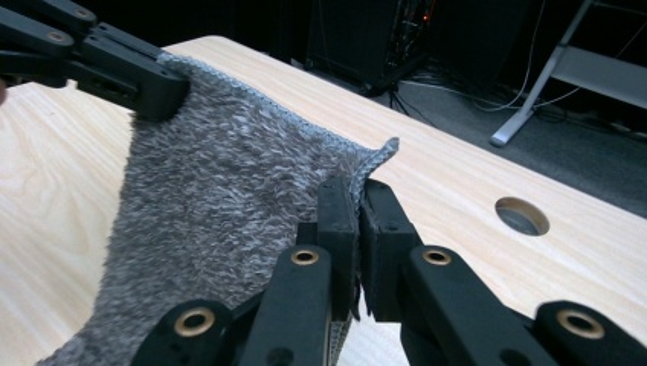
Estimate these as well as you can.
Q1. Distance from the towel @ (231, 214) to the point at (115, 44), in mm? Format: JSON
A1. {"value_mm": 88}

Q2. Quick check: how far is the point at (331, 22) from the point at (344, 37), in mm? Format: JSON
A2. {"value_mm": 95}

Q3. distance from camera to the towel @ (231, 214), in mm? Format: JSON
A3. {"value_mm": 115}

